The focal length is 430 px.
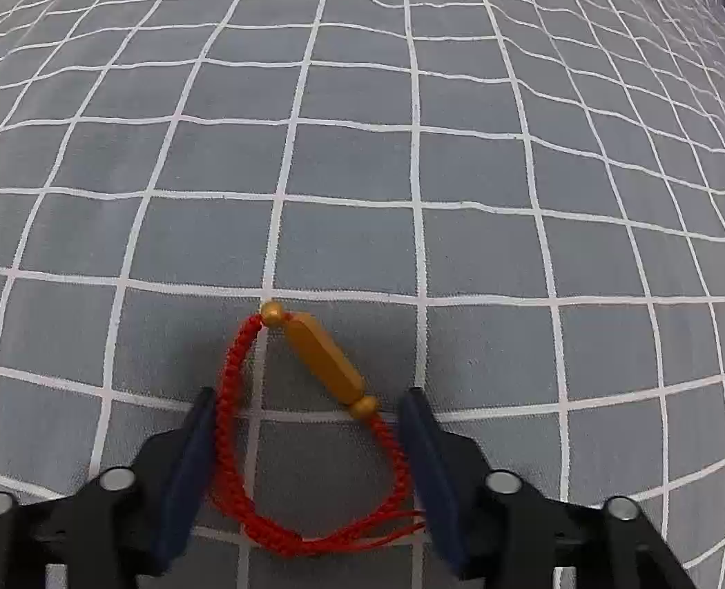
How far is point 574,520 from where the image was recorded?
0.231ft

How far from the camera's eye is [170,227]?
0.435 ft

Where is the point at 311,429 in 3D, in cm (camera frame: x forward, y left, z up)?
(11.4, 1.4, -3.8)

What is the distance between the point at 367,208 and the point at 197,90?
9.3 centimetres

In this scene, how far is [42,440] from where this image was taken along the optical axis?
99 mm

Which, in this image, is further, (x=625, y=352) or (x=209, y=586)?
(x=625, y=352)

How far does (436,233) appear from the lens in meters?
0.145

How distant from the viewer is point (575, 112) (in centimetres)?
18.5

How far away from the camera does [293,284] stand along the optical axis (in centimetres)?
13.1

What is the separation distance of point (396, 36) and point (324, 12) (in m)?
0.041

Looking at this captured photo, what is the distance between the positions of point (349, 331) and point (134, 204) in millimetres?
89

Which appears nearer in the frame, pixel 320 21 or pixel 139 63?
pixel 139 63

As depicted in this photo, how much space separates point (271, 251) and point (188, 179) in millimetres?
44

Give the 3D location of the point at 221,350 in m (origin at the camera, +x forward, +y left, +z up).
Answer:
(0.120, 0.041, -0.017)

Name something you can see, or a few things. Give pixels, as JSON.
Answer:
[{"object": "red cord bracelet", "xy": [305, 446]}]

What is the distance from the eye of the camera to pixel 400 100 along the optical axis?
168 mm

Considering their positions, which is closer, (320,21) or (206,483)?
(206,483)

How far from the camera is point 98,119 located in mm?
146
